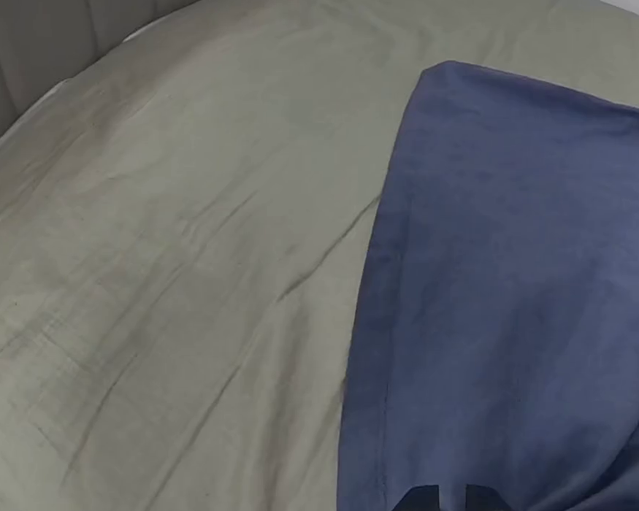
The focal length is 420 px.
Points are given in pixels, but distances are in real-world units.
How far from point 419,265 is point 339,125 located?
0.499 ft

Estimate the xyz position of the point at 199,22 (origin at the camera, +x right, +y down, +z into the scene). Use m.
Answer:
(-0.202, -0.347, 0.568)

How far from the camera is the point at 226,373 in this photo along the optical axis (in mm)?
188

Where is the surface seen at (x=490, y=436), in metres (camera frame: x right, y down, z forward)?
(0.069, 0.077, 0.153)

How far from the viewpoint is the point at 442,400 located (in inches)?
6.56

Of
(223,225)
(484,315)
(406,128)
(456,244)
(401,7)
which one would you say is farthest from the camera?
(401,7)

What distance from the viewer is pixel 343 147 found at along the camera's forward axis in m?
0.298

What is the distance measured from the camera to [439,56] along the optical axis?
0.410 metres

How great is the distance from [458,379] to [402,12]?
0.537m

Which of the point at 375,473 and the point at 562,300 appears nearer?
the point at 375,473

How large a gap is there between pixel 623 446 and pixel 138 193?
33.1 cm

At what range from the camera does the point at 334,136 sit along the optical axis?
309mm

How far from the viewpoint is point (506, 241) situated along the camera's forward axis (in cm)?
22.3

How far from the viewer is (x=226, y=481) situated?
154 millimetres

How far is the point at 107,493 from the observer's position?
0.154 m

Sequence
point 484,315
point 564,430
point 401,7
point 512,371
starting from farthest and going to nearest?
1. point 401,7
2. point 484,315
3. point 512,371
4. point 564,430

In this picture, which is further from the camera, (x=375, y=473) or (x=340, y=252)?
(x=340, y=252)

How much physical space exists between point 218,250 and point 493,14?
56.0 centimetres

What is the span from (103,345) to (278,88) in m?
0.267

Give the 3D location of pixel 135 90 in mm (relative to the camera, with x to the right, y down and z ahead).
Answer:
(-211, -180, 421)

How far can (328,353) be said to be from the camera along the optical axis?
0.189 metres

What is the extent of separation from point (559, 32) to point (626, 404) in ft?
1.906

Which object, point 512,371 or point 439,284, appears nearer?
point 512,371
